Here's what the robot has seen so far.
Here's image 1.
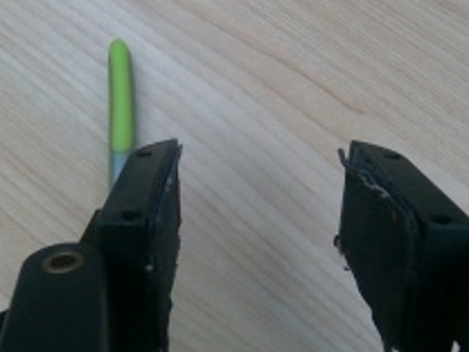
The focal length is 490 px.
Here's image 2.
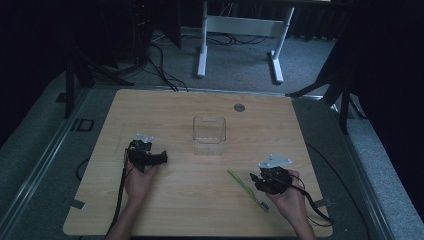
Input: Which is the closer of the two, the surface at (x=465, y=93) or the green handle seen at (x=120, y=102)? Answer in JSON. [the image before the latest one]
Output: {"result": "green handle seen at (x=120, y=102)"}
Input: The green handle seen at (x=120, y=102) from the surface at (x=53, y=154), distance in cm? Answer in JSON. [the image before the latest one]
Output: {"result_cm": 3.1}
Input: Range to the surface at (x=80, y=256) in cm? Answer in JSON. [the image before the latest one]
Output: {"result_cm": 7.3}
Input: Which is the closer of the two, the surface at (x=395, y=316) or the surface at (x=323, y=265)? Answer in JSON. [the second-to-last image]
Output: {"result": "surface at (x=395, y=316)"}
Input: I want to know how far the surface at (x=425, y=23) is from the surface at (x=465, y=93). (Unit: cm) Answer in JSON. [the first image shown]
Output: {"result_cm": 3.8}
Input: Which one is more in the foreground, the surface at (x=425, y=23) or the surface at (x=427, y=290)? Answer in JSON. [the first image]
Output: {"result": "surface at (x=427, y=290)"}
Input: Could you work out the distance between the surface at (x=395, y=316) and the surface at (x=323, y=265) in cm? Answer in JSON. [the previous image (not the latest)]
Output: {"result_cm": 9.6}
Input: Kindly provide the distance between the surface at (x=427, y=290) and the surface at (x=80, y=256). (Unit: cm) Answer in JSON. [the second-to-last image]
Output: {"result_cm": 5.3}
